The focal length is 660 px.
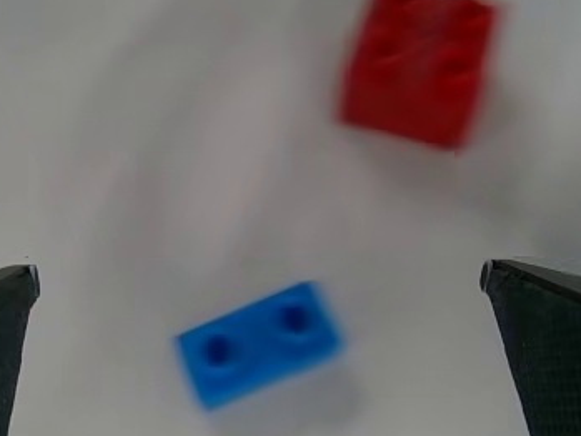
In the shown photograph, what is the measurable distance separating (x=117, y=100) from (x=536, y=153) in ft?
0.363

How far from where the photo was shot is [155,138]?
0.574 feet

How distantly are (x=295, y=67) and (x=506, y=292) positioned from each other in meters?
0.102

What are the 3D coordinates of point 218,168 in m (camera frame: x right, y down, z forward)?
(-0.019, -0.013, 0.170)

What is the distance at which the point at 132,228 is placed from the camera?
0.533ft

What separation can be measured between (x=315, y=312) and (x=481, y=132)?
0.068 metres

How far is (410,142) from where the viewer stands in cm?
17.2

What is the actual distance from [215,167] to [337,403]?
67mm

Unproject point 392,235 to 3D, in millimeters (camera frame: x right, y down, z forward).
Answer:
(24, 4, 161)

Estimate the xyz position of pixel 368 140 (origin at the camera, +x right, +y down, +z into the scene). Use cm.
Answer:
(2.0, -2.0, 17.3)

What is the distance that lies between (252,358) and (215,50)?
93 millimetres

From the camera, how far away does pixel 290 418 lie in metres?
0.140

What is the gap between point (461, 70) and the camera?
0.528ft

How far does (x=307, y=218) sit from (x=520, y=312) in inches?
2.87

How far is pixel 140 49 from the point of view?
0.188 m

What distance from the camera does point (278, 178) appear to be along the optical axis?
169 millimetres

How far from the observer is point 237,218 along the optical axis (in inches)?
6.45

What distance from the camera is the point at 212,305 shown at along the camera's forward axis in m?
0.152
